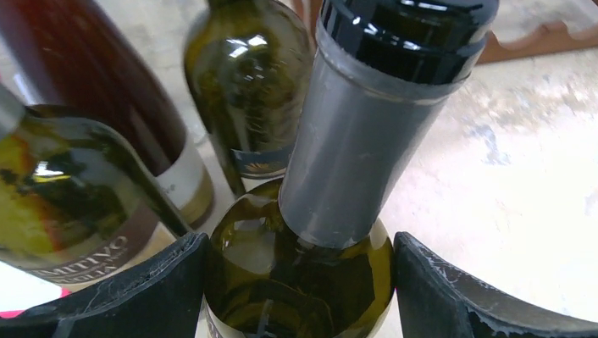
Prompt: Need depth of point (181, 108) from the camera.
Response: The range from the camera to point (181, 108) is 435 millimeters.

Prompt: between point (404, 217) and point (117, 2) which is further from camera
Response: Checking point (404, 217) against point (117, 2), the farther from the camera turns out to be point (117, 2).

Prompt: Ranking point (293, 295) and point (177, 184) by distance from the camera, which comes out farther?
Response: In this photo, of point (293, 295) and point (177, 184), the more distant one is point (177, 184).

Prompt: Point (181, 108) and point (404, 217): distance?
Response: The distance of point (181, 108) from point (404, 217) is about 280 millimeters.

